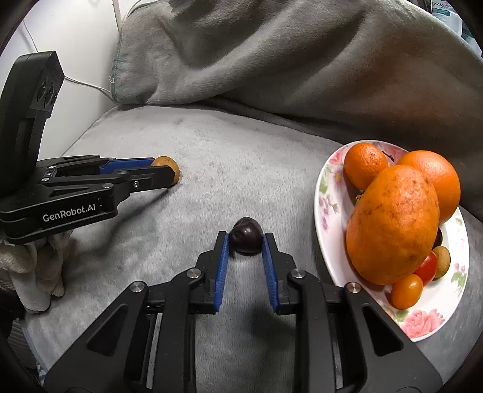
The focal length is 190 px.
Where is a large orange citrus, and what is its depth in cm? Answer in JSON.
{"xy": [392, 230], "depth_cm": 6.1}
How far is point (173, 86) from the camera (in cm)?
23.7
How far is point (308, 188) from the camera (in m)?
0.15
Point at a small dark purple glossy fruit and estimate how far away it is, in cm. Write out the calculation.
Location: (246, 233)
Opposite edges: (228, 236), (263, 236)
Span in the image = 263 - 228 = 35 px
Real span ≈ 2.2 cm
Distance from the camera = focal length × real span / span in the image = 190 × 2.2 / 35 = 11.9 cm
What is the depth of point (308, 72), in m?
0.15
